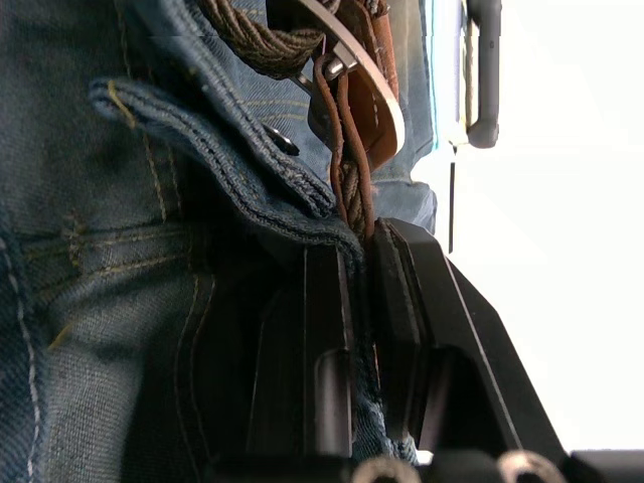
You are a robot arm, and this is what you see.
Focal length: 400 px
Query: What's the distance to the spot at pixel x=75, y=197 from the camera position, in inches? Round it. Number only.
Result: 3
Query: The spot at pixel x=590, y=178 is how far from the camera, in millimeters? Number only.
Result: 589
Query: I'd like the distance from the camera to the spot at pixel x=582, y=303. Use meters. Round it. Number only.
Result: 0.60
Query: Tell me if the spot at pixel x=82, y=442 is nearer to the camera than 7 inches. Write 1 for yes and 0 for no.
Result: 1
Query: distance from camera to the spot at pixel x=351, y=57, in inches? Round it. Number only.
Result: 3
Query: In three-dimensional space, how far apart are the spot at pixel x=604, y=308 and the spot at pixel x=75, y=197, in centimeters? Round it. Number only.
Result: 70
